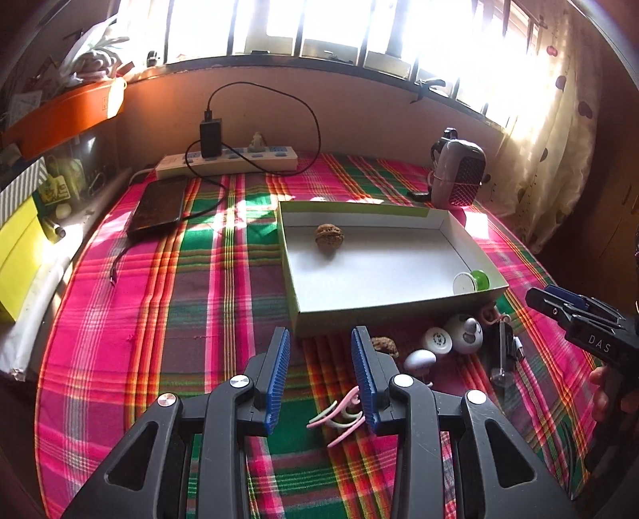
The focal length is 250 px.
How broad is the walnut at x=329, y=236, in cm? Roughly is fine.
3cm
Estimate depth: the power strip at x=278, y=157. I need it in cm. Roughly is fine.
39cm
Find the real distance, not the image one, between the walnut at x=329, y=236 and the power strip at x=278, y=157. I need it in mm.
233mm
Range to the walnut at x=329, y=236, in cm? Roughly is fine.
25cm
